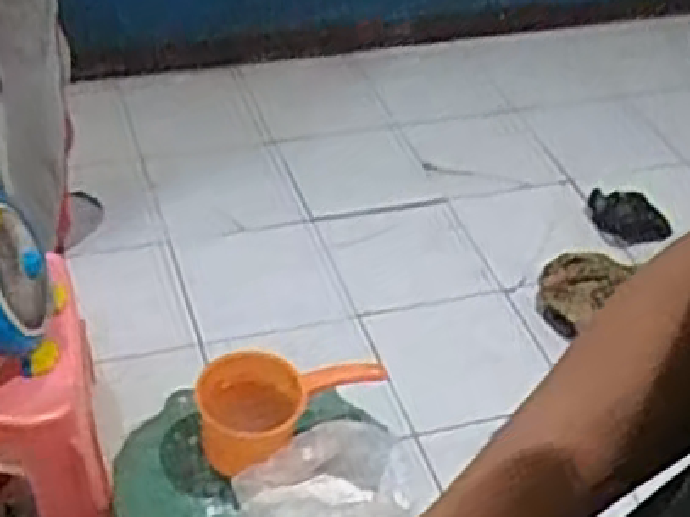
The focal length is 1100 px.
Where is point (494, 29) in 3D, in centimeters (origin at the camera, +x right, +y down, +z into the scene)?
(38.0, -58.3, 279.5)

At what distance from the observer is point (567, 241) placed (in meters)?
2.169

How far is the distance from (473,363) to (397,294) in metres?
0.218

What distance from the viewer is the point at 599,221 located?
2221mm

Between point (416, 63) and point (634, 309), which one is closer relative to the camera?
point (634, 309)

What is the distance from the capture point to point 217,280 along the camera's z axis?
2.021 metres

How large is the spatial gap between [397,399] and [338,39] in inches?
43.45

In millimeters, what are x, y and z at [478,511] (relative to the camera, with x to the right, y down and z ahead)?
(52, 97, 424)

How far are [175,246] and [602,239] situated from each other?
2.747 feet

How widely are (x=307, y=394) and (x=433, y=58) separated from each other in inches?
58.08

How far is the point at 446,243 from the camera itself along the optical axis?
7.128 feet

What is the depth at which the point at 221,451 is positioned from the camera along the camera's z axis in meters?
1.347

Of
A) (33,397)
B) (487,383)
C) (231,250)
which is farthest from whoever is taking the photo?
(231,250)

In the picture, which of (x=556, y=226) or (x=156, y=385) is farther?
(x=556, y=226)

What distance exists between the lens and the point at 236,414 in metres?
1.360

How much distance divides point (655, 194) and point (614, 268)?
1.133ft

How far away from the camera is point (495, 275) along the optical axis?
209.3 cm

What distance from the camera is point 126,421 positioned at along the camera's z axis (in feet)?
6.117

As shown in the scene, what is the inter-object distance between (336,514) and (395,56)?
5.256 ft

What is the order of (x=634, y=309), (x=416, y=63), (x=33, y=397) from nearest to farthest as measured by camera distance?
1. (x=634, y=309)
2. (x=33, y=397)
3. (x=416, y=63)

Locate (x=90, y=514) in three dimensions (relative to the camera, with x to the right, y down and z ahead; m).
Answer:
(-0.364, 0.367, 1.570)

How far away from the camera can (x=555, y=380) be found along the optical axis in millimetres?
482

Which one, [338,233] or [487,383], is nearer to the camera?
[487,383]
